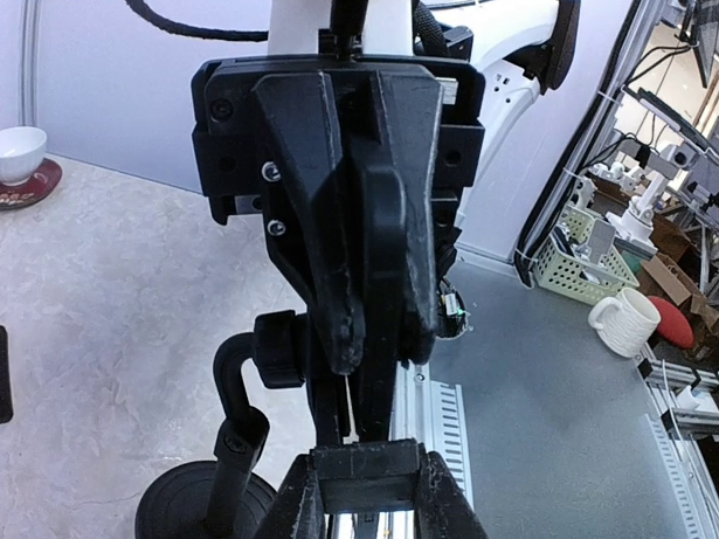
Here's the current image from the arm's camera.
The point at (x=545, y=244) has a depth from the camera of 0.70 meters.
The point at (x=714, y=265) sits 2.69 meters from the camera.
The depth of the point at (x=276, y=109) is 0.10 meters.
